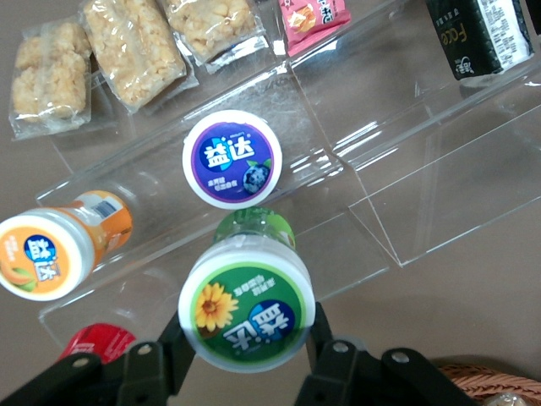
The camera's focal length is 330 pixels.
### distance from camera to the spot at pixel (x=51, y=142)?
343 mm

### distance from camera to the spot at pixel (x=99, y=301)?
383 mm

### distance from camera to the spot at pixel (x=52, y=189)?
354 mm

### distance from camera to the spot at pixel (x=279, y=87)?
327 mm

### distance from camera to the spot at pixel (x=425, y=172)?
346 mm

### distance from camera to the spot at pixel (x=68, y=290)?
196 mm

